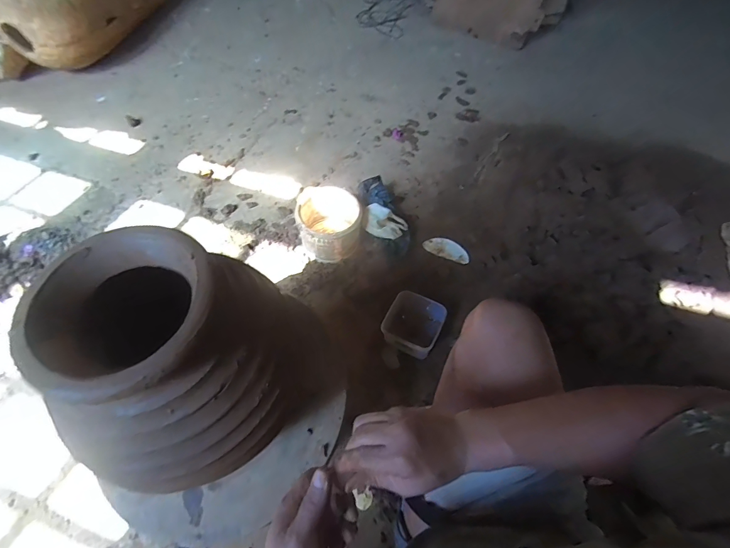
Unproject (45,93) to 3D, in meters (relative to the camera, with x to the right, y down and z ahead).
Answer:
(-1.247, -0.705, 1.396)

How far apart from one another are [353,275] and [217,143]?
74.3cm

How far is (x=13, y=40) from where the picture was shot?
4.212ft

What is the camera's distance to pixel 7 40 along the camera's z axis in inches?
50.97

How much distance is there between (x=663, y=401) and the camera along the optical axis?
33.4 centimetres

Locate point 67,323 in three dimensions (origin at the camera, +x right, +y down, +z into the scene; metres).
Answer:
(-0.263, 0.044, 0.317)

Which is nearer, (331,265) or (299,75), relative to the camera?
(331,265)

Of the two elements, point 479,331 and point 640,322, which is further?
point 640,322

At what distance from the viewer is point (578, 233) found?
92.0 cm

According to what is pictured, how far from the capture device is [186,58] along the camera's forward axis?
152.9 cm

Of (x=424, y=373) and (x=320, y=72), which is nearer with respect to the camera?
(x=424, y=373)

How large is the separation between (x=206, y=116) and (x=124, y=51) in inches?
23.12

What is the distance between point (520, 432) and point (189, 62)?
1.806 meters

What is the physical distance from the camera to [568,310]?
2.786 feet

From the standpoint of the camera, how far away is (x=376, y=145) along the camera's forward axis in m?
1.292

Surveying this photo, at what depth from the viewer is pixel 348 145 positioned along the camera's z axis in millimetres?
1297

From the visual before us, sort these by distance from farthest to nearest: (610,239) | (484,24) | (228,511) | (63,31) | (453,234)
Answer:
1. (484,24)
2. (63,31)
3. (453,234)
4. (610,239)
5. (228,511)

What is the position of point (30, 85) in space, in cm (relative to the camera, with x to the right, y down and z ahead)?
(-132.9, -74.8, 142.1)

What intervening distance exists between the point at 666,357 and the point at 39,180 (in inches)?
72.17

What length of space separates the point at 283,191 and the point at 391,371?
2.227 ft

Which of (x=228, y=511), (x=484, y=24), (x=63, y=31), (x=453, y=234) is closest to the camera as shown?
(x=228, y=511)

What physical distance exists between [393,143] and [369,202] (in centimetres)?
37.5

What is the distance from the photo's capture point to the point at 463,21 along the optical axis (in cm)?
162.0
